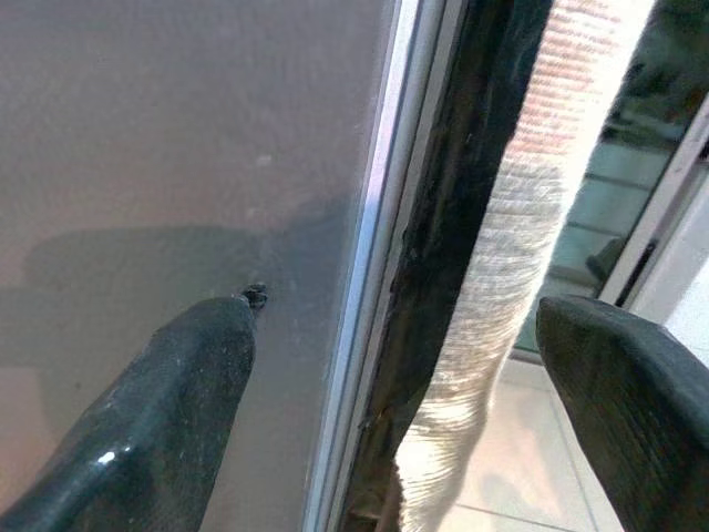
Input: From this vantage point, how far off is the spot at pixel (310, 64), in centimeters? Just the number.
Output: 8.3
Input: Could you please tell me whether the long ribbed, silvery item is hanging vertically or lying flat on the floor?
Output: It is hanging roughly vertically, at a slight slant in the picture.
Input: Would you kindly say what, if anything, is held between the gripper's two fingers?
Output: Nothing appears to be gripped, as the two dark fingers are spread apart.
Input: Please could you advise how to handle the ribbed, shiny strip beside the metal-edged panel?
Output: Grip it gently from both sides, avoiding the panel's edge.
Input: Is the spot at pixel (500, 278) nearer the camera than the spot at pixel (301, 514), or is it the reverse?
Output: spot at pixel (500, 278)
